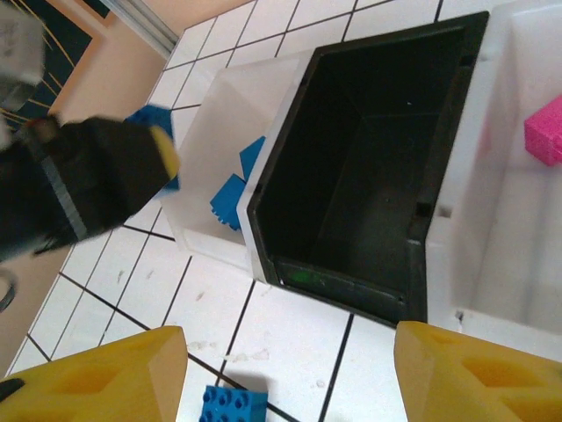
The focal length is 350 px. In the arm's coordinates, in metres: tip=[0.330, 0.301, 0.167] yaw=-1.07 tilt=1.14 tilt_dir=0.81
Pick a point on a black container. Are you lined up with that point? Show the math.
Black container: pixel (369, 158)
Going straight down, the gripper lands at: (436, 392)
Offset right in the picture ~ -0.007 m
Offset up in the picture ~ 0.174 m
Picture right, in the arm's axes = (cos(yaw), sin(yaw)) = (cos(-1.07), sin(-1.07)) = (0.480, -0.877)
Picture up, in the arm's axes = (-sin(yaw), cos(yaw)) = (0.877, 0.480)
Move = offset right * picture right + offset up * picture up = -0.007 * (0.480, -0.877) + 0.174 * (0.877, 0.480) = (0.149, 0.090) m
New position = tip + move = (0.330, 0.301) + (0.149, 0.090) = (0.479, 0.391) m
Length of the move = sqrt(0.149**2 + 0.090**2) = 0.174 m
Lined up (within 0.02 m)? 0.174 >= 0.02, so no
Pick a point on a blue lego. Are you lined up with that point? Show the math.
Blue lego: pixel (235, 407)
Going straight down, the gripper lands at: (436, 392)
Offset right in the picture ~ -0.134 m
Offset up in the picture ~ -0.002 m
Picture right, in the arm's axes = (cos(yaw), sin(yaw)) = (cos(-1.07), sin(-1.07)) = (0.480, -0.877)
Picture up, in the arm's axes = (-sin(yaw), cos(yaw)) = (0.877, 0.480)
Move = offset right * picture right + offset up * picture up = -0.134 * (0.480, -0.877) + (-0.002) * (0.877, 0.480) = (-0.066, 0.117) m
New position = tip + move = (0.330, 0.301) + (-0.066, 0.117) = (0.264, 0.418) m
Length of the move = sqrt((-0.066)**2 + 0.117**2) = 0.134 m
Lined up (within 0.02 m)? 0.134 >= 0.02, so no
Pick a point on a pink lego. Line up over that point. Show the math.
Pink lego: pixel (547, 130)
Going straight down, the gripper lands at: (436, 392)
Offset right in the picture ~ 0.100 m
Offset up in the picture ~ 0.118 m
Picture right, in the arm's axes = (cos(yaw), sin(yaw)) = (cos(-1.07), sin(-1.07)) = (0.480, -0.877)
Picture up, in the arm's axes = (-sin(yaw), cos(yaw)) = (0.877, 0.480)
Move = offset right * picture right + offset up * picture up = 0.100 * (0.480, -0.877) + 0.118 * (0.877, 0.480) = (0.151, -0.031) m
New position = tip + move = (0.330, 0.301) + (0.151, -0.031) = (0.481, 0.270) m
Length of the move = sqrt(0.151**2 + (-0.031)**2) = 0.154 m
Lined up to begin with (within 0.02 m)? 0.154 >= 0.02, so no
